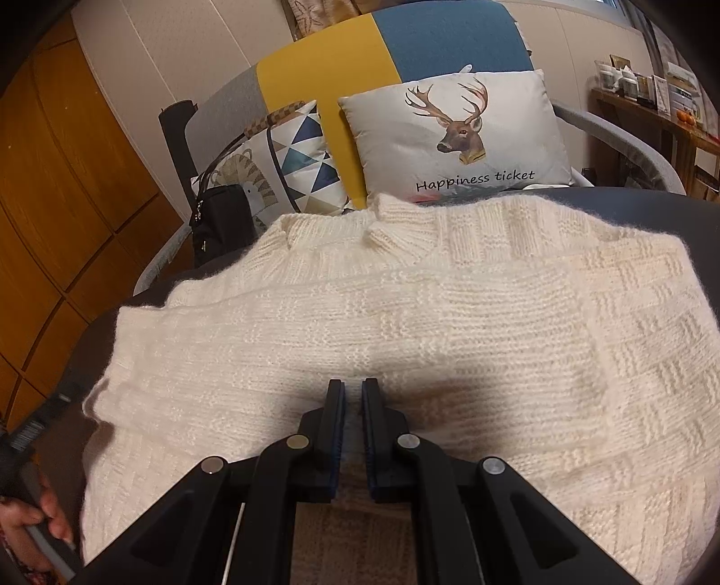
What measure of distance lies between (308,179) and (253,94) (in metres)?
0.363

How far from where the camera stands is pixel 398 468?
67 mm

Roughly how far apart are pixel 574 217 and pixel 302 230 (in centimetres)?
21.1

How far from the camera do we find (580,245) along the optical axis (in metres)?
0.115

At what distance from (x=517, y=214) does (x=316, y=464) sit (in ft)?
0.565

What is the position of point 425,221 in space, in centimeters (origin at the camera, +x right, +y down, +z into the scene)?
(4.8, -6.3, 17.9)

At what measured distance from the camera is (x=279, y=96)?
1.854 feet

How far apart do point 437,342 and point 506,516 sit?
0.070m

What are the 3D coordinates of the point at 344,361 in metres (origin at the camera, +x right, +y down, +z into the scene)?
(-0.005, 0.020, 0.118)

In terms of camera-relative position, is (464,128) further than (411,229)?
Yes

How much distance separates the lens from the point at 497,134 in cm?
42.1

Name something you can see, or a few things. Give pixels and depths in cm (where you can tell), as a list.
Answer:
- shelf (650, 112)
- cream knitted sweater (405, 315): 11.9 cm
- triangle-patterned pillow (306, 158): 57.0 cm
- deer pillow (450, 135): 45.1 cm
- black bag (221, 221): 58.5 cm

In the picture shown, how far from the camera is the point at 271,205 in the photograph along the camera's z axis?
0.648 m

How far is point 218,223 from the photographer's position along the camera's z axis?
584mm

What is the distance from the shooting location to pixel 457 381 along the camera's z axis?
93 millimetres

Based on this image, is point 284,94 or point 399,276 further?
point 284,94

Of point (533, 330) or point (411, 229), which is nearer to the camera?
point (533, 330)

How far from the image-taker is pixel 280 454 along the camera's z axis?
68 mm
